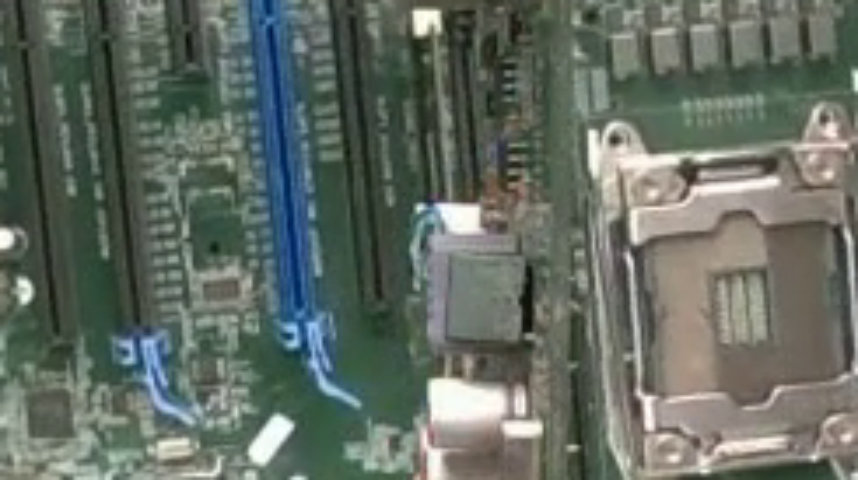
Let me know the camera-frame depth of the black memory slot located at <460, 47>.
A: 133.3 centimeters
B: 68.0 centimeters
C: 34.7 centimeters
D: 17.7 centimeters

C

